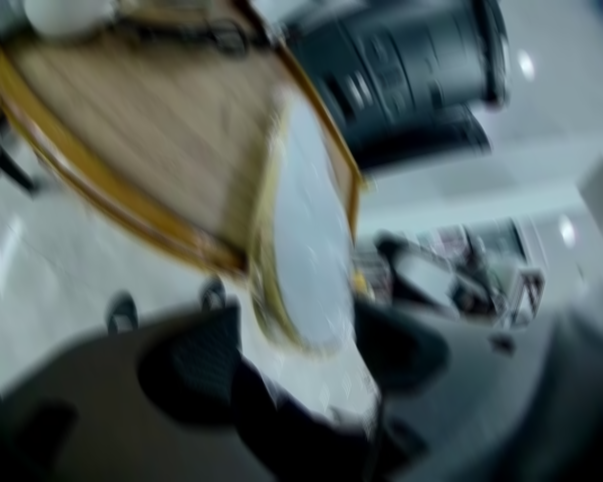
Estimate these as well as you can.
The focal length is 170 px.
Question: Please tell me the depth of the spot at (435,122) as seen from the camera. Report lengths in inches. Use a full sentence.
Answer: The range from the camera to the spot at (435,122) is 28.4 inches.

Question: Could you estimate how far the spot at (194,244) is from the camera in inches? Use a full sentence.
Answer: Looking through the camera, the spot at (194,244) is about 3.8 inches away.

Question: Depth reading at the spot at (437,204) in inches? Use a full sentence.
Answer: The spot at (437,204) is at a depth of 19.7 inches.

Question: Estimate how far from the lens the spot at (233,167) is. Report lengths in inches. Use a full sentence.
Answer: The camera is separated from the spot at (233,167) by 5.0 inches.

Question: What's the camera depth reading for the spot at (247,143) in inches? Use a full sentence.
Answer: The z-distance from the camera to the spot at (247,143) is 5.4 inches.

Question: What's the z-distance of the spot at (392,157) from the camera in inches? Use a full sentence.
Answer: The distance from the camera to the spot at (392,157) is 32.8 inches.

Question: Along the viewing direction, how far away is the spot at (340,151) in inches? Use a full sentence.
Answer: The estimated depth of the spot at (340,151) from the camera is 12.0 inches.

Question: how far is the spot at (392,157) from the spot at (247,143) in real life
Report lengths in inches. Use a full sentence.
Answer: The estimated distance from the spot at (392,157) to the spot at (247,143) is 38.6 inches.

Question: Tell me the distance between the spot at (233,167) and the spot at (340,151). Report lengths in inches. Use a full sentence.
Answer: The straight-line distance between the spot at (233,167) and the spot at (340,151) is 9.9 inches.

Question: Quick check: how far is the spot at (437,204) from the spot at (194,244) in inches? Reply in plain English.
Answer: Straight-line distance, the spot at (437,204) to the spot at (194,244): 27.3 inches.

